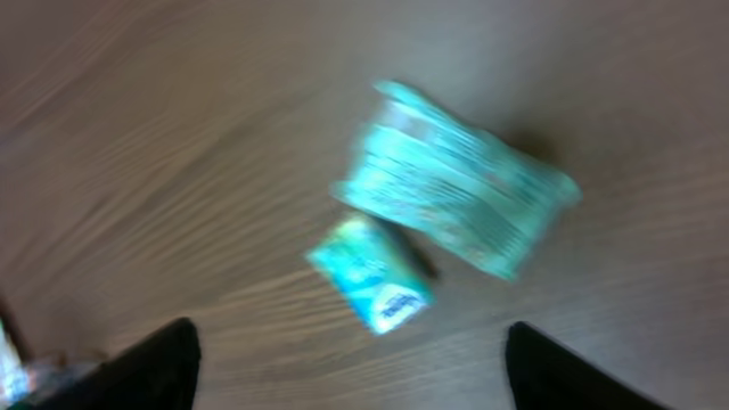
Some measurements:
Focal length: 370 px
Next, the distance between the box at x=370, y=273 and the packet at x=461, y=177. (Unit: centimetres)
8.2
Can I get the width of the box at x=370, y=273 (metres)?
0.075
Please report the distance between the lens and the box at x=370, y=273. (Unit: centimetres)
23.2
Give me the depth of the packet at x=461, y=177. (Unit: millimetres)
206
